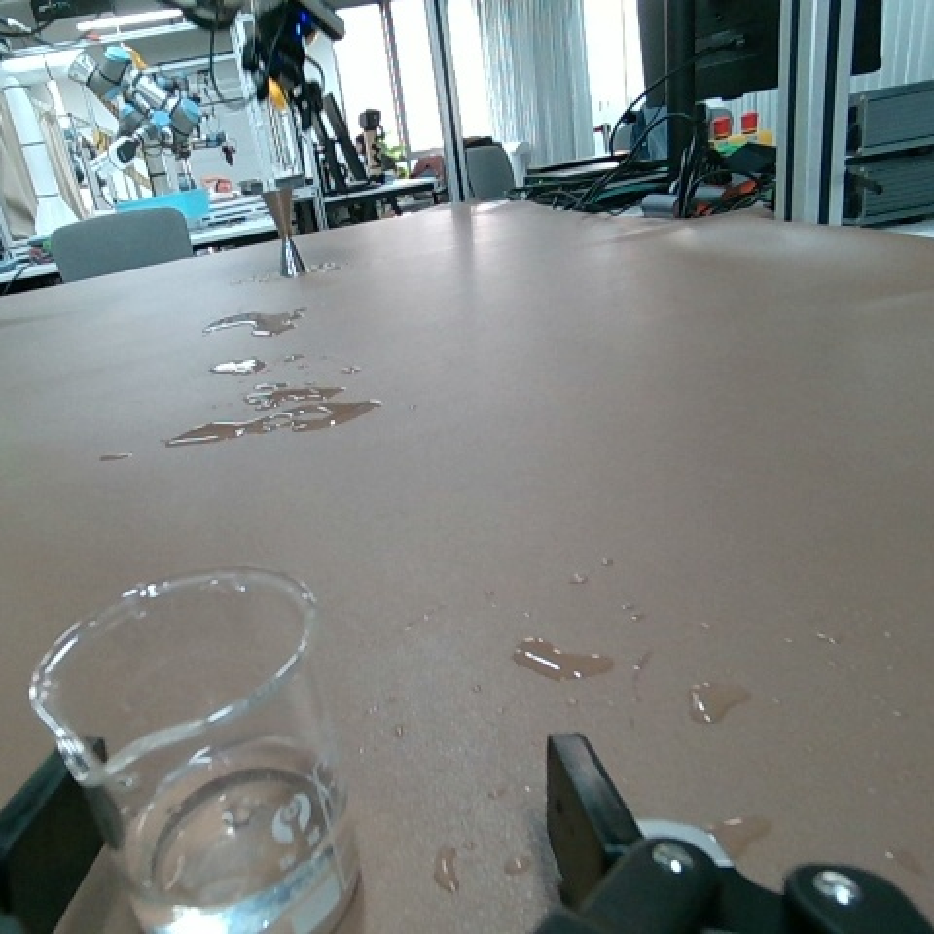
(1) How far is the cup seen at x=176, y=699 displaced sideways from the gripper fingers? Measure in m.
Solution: left 0.030 m
